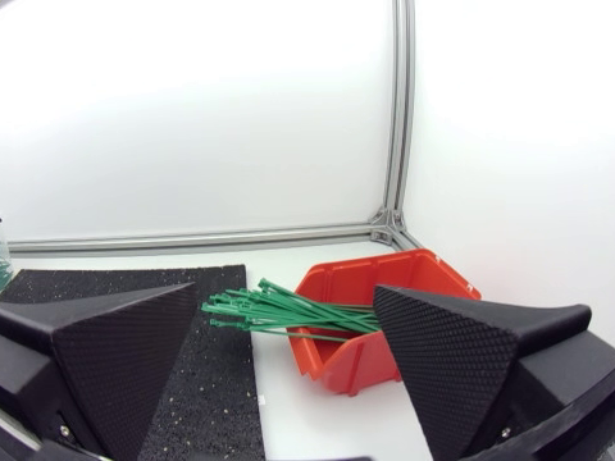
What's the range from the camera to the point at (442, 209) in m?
0.554m.
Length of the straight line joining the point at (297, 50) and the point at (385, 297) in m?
0.594m.
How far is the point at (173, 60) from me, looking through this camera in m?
0.483m.
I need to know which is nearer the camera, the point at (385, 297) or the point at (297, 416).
The point at (385, 297).
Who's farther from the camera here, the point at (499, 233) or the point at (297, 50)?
The point at (297, 50).
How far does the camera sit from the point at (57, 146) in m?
0.482m.
